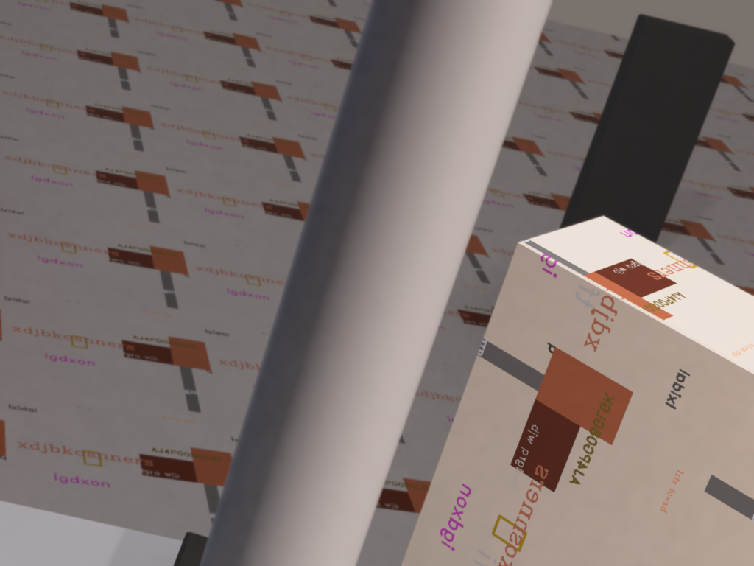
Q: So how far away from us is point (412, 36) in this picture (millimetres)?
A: 179 mm
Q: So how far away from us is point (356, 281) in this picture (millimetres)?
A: 189 mm
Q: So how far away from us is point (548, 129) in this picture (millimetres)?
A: 4275 mm
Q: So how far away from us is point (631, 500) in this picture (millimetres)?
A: 595 mm
